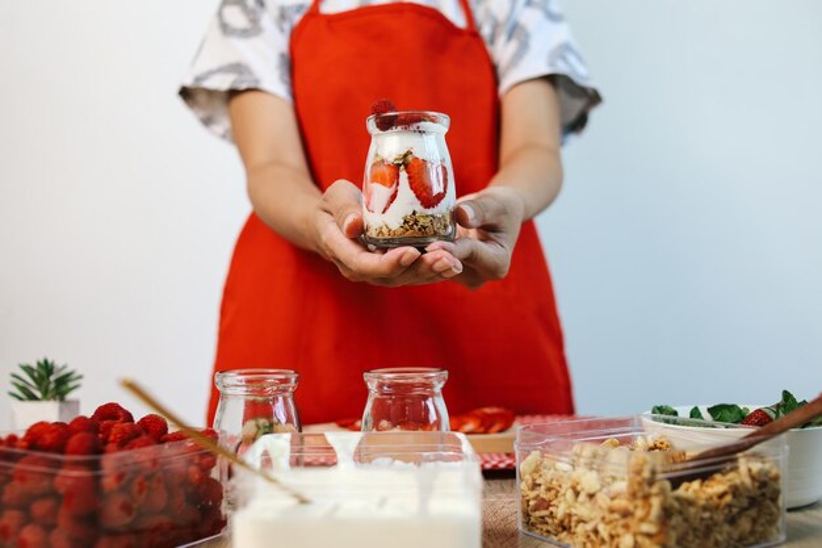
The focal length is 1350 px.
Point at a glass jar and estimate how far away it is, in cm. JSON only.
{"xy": [407, 180], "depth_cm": 92.2}
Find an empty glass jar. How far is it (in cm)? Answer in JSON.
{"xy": [405, 400], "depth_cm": 86.4}
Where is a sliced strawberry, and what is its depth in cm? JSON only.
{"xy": [427, 180], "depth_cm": 92.6}
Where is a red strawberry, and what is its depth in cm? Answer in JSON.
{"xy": [385, 182], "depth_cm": 92.9}
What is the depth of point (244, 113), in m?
1.279
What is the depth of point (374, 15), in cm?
129.8
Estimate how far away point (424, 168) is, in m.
0.926
